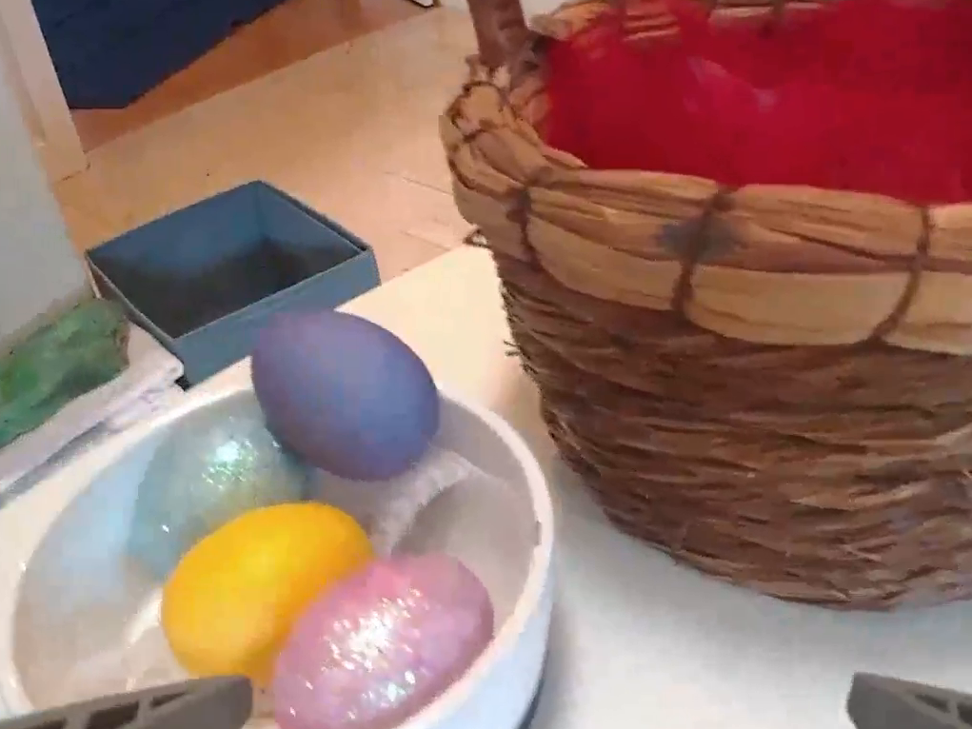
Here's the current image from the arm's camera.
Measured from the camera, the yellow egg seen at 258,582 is 215 mm away.
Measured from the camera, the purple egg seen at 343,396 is 231 mm away.
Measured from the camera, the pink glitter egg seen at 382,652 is 195 mm away.
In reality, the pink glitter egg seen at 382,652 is 36 mm wide.
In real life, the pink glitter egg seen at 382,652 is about 54 mm long.
